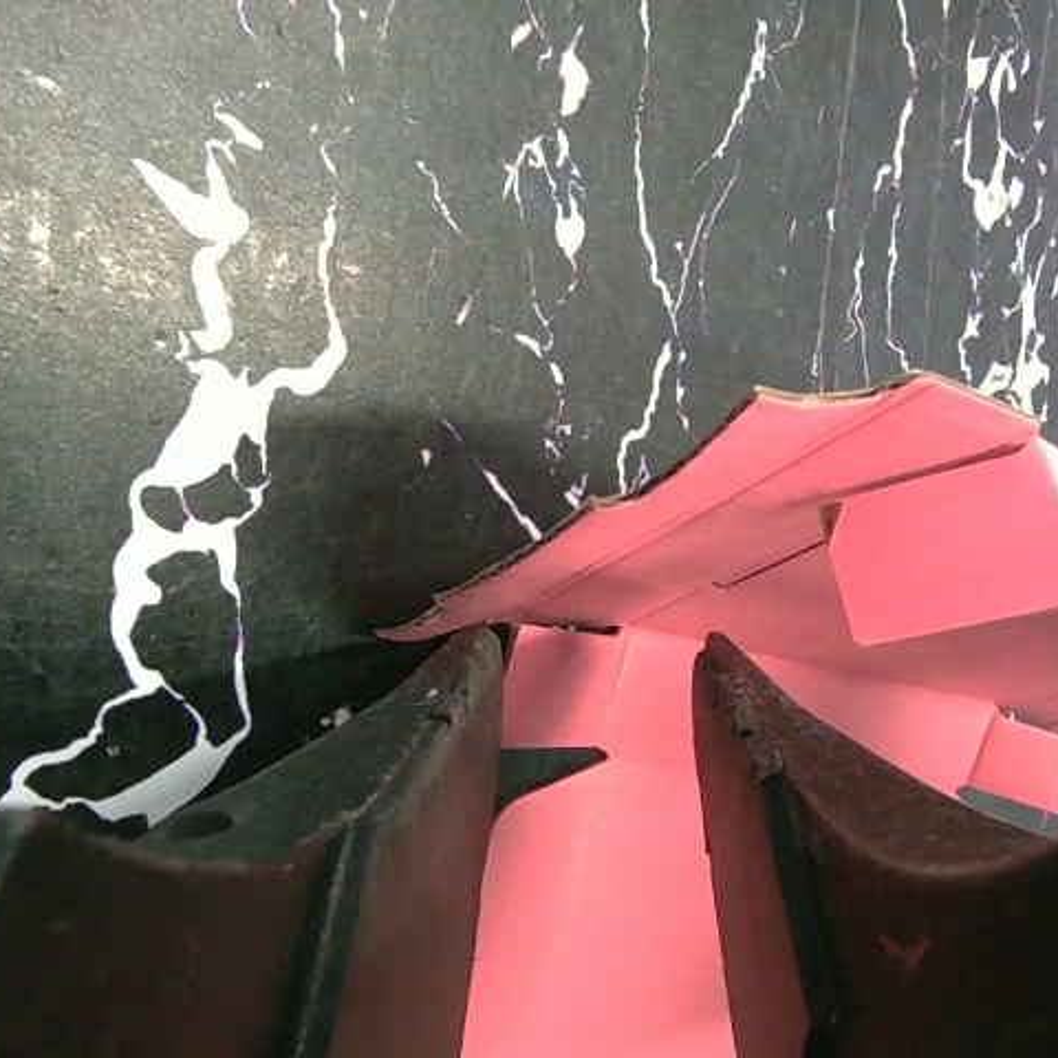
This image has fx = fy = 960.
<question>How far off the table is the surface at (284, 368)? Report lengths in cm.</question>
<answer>Around 0.0 cm</answer>
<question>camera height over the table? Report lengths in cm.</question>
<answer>Around 12.1 cm</answer>
